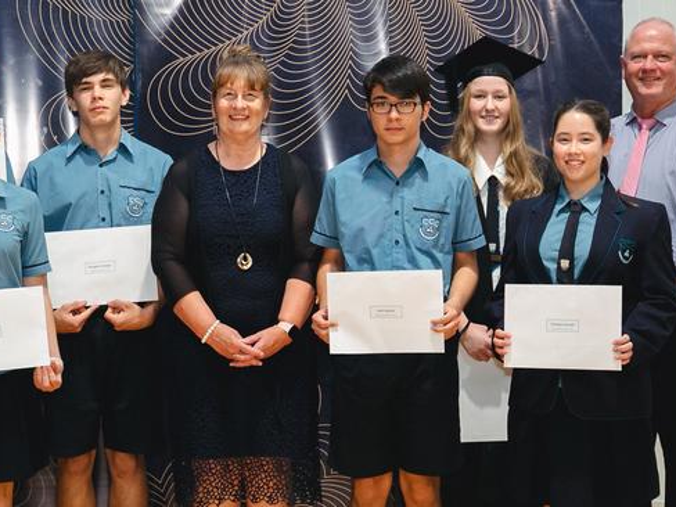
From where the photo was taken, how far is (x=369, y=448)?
10.1 feet

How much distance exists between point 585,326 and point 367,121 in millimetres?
1714

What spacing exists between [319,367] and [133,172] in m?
1.34

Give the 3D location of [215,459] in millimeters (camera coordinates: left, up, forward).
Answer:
(440, -738, 3198)

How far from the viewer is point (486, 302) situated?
327 cm

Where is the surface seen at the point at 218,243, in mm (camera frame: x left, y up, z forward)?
(426, 37, 3167)

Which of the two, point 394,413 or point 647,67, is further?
point 647,67

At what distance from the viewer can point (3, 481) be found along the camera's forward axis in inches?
119

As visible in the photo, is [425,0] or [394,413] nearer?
[394,413]

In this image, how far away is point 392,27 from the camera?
4.23 m

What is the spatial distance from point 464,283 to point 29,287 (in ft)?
4.94

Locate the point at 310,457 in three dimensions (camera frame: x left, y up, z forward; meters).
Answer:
(0.10, -0.74, 3.25)

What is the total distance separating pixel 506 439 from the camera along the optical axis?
350cm

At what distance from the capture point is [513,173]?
11.7 ft

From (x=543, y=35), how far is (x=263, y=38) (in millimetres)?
1336

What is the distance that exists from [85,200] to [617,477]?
2.16m

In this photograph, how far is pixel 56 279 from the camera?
3.32 m

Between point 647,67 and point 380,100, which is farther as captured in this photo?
point 647,67

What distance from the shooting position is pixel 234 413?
3185 millimetres

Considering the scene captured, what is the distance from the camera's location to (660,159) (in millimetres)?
3698

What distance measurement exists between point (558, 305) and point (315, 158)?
1.66 m
